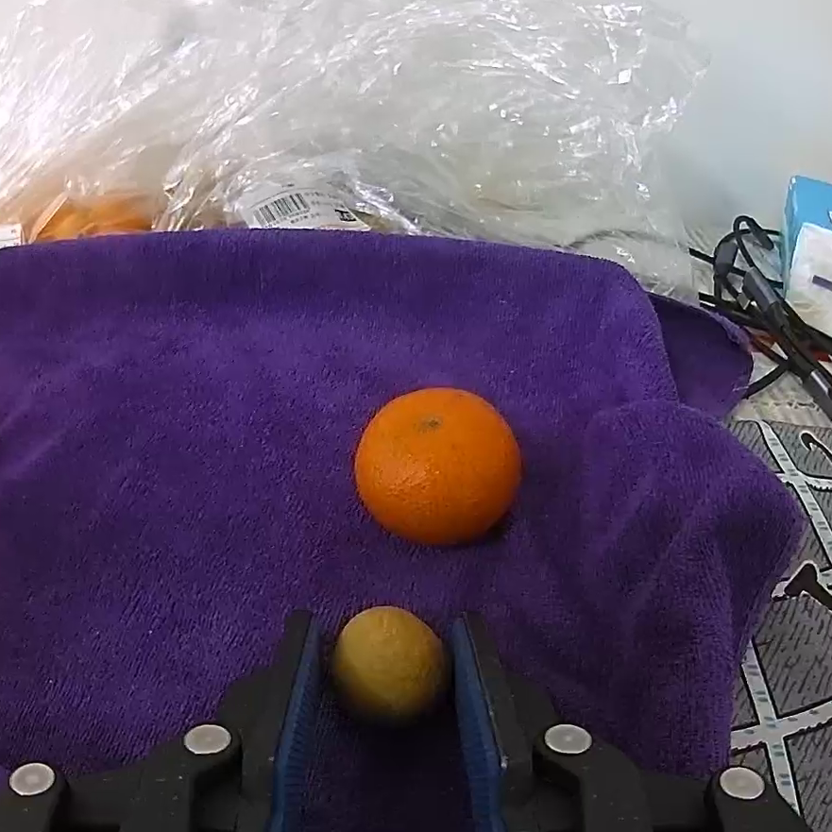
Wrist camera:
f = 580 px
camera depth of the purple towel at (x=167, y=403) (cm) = 19.0
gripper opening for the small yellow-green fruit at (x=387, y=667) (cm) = 2.3
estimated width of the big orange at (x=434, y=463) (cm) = 4.1
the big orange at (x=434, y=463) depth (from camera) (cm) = 13.4
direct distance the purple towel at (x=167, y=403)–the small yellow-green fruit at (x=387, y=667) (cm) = 12.8
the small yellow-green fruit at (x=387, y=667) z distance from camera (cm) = 10.8
